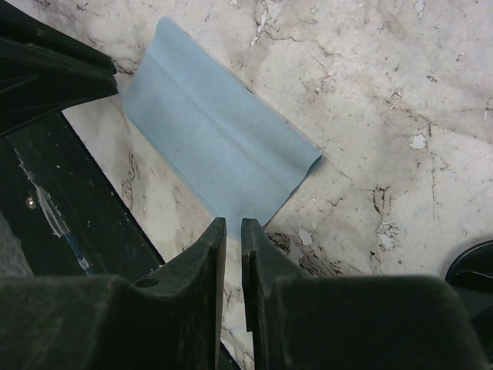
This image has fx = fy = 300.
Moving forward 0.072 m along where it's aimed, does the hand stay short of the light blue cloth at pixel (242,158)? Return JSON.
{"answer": false}
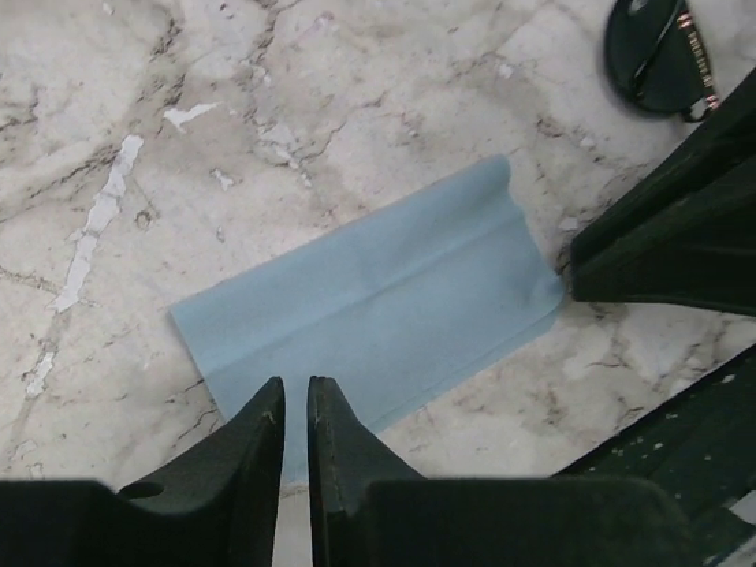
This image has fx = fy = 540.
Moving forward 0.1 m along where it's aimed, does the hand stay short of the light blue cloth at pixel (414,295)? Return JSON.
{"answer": false}
